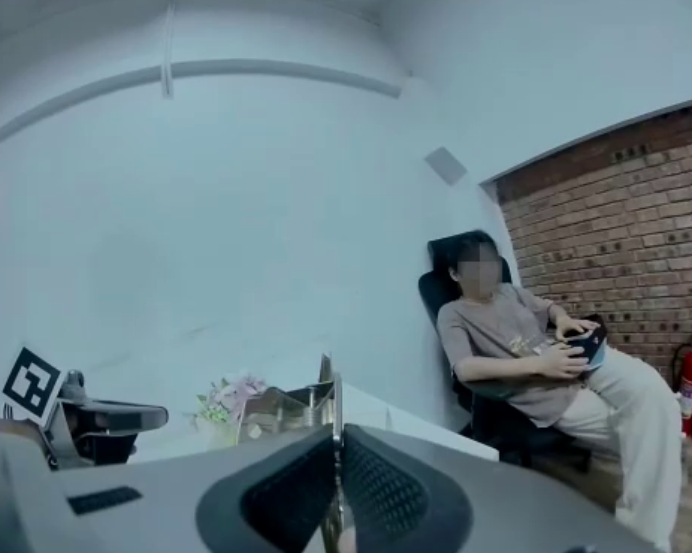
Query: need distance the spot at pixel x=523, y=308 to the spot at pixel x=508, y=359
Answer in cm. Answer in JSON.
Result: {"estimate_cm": 34.2}
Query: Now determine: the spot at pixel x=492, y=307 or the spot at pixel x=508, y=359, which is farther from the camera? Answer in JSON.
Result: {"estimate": "spot at pixel x=492, y=307"}
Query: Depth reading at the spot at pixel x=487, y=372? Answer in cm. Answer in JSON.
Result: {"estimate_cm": 62.6}
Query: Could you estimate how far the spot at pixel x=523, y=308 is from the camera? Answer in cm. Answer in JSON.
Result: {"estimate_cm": 82.7}
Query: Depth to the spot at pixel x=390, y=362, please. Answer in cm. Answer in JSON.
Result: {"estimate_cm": 89.2}
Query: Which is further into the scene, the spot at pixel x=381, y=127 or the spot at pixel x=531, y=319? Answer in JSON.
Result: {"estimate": "spot at pixel x=381, y=127"}
